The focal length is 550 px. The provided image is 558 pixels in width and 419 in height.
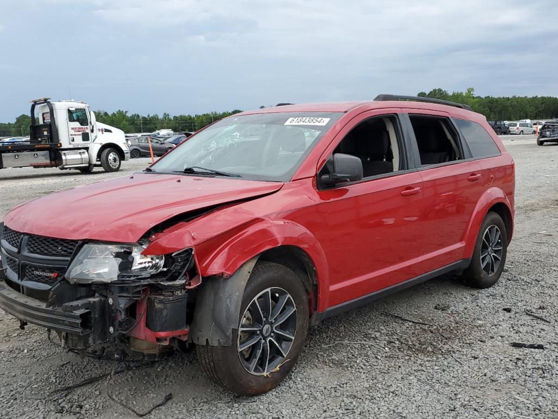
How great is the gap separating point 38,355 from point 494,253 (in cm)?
431

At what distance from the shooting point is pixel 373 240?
13.5 ft

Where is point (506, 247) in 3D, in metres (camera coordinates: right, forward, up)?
(2.40, 5.80, -0.40)

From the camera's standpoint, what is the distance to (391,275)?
14.2 ft

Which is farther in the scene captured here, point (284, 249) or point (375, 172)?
point (375, 172)

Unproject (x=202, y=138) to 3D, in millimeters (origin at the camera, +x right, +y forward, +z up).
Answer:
(-679, 4957, 631)

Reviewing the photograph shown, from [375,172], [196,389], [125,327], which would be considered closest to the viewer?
[125,327]

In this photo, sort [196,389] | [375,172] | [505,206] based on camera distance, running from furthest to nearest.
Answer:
1. [505,206]
2. [375,172]
3. [196,389]

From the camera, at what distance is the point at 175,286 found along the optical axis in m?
2.97

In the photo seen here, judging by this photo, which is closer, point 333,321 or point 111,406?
point 111,406

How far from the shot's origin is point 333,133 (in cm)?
403

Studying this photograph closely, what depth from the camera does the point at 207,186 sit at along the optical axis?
3.67m

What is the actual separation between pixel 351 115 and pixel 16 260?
8.30ft

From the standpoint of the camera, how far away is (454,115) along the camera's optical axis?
544 centimetres

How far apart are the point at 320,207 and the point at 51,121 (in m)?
19.4

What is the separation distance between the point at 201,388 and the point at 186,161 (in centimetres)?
189

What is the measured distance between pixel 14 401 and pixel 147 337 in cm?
110

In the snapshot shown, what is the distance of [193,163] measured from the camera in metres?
4.48

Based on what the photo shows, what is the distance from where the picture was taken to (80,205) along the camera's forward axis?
134 inches

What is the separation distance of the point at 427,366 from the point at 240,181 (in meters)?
1.81

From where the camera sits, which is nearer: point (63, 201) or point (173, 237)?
point (173, 237)

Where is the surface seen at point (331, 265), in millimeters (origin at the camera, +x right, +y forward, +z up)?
(362, 3789, -384)

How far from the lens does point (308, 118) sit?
4.31 metres
